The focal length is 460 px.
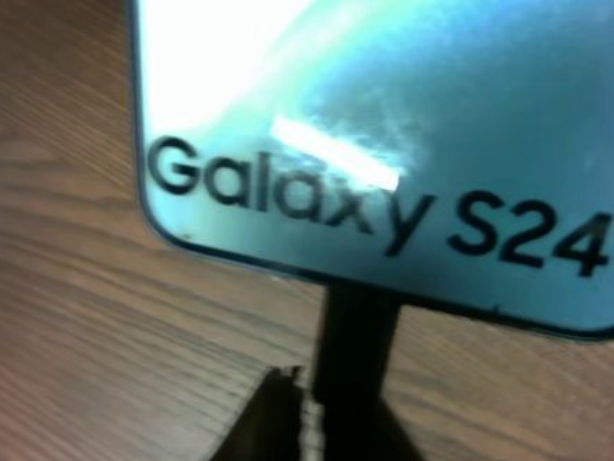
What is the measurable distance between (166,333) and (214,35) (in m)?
0.206

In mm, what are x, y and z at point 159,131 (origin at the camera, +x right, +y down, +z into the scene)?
(-21, -14, 67)

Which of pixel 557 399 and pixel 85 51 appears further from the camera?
pixel 85 51

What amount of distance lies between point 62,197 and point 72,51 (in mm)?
78

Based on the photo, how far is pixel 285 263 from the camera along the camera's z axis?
0.221ft

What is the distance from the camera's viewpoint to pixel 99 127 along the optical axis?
0.800ft

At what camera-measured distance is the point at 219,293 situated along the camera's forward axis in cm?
23.4

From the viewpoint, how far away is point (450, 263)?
6.0 cm

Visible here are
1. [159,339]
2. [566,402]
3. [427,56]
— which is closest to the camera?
[427,56]

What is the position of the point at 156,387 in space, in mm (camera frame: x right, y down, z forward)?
(-78, 82, 242)

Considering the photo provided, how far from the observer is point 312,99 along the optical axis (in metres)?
0.059

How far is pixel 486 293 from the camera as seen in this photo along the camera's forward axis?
60 millimetres

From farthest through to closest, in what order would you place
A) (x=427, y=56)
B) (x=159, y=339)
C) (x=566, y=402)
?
(x=159, y=339) > (x=566, y=402) > (x=427, y=56)

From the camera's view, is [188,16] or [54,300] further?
[54,300]

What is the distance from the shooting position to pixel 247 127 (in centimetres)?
6.3

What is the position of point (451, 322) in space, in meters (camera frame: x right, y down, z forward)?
(0.069, 0.044, 0.214)

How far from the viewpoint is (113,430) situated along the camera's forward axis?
24.8cm

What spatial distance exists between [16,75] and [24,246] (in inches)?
3.66

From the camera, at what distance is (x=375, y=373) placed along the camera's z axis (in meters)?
0.079

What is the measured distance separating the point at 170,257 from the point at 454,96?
20.7cm

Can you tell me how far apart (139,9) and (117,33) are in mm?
208

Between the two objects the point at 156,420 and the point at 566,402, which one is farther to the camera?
the point at 156,420

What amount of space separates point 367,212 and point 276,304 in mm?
174
